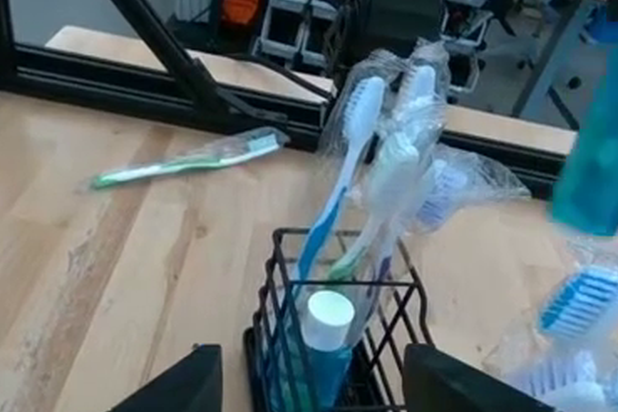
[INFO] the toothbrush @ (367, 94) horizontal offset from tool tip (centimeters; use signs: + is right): +4
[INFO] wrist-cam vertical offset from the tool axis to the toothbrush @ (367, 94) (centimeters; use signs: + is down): -4
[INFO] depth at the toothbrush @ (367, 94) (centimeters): 26
